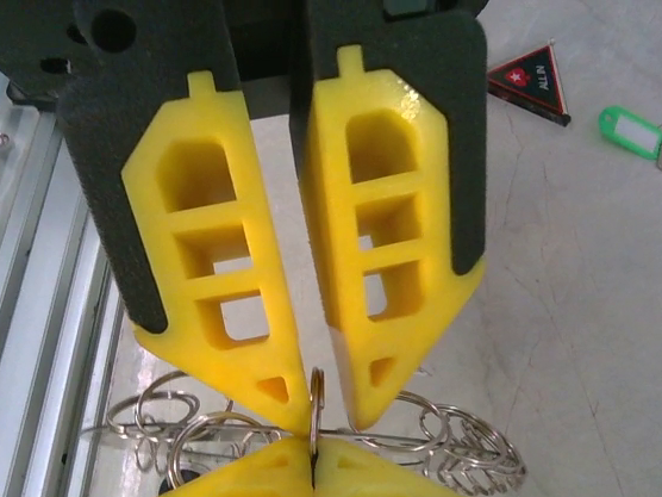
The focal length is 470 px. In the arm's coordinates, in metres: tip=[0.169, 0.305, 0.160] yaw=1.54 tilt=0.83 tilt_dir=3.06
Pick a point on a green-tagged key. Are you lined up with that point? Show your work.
Green-tagged key: at (622, 125)
Going straight down, the gripper lands at: (294, 468)
Gap right in the picture ≈ 0.206 m
Gap up in the picture ≈ 0.200 m
Picture right, in the arm's axes = (cos(yaw), sin(yaw)) = (cos(1.54), sin(1.54)) = (0.031, 1.000)
Picture up, in the arm's axes = (-sin(yaw), cos(yaw)) = (-1.000, 0.031)
Move = gap right × picture right + gap up × picture up = 0.206 × (0.031, 1.000) + 0.200 × (-1.000, 0.031) = (-0.194, 0.212) m
Target = tip + move = (0.169, 0.305) + (-0.194, 0.212) = (-0.025, 0.517) m
Distance to move = √((-0.194)² + 0.212²) = 0.287 m
Lined up (within 0.02 m)? 0.287 ≥ 0.02, so no
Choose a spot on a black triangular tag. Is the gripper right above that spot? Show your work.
Black triangular tag: at (526, 82)
Going straight down, the gripper lands at: (294, 468)
Gap right in the picture ≈ 0.153 m
Gap up in the picture ≈ 0.237 m
Picture right, in the arm's axes = (cos(yaw), sin(yaw)) = (cos(1.54), sin(1.54)) = (0.031, 1.000)
Picture up, in the arm's axes = (-sin(yaw), cos(yaw)) = (-1.000, 0.031)
Move = gap right × picture right + gap up × picture up = 0.153 × (0.031, 1.000) + 0.237 × (-1.000, 0.031) = (-0.232, 0.160) m
Target = tip + move = (0.169, 0.305) + (-0.232, 0.160) = (-0.063, 0.465) m
Distance to move = √((-0.232)² + 0.160²) = 0.282 m
Lined up (within 0.02 m)? 0.282 ≥ 0.02, so no
